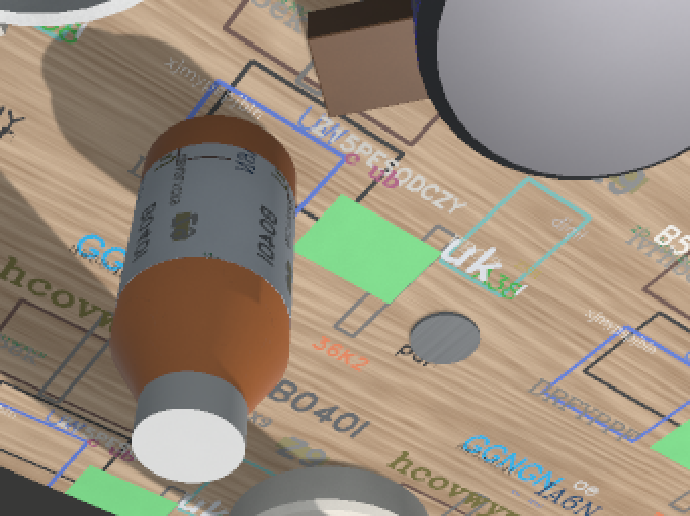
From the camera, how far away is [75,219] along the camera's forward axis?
1.355 ft

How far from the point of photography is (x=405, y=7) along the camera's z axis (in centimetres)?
35.1

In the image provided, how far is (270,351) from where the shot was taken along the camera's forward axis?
332 mm

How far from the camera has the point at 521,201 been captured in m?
0.41

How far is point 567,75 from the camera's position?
248 mm

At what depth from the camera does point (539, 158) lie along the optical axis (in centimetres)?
26.2

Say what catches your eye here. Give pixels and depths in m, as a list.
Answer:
- coin [444,338]: 0.448 m
- can [593,1]: 0.238 m
- bottle [205,292]: 0.325 m

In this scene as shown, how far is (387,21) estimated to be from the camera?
348 millimetres

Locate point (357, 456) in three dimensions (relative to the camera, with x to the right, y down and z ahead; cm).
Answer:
(0.5, 8.1, 49.5)

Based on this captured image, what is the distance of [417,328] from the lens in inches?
17.50
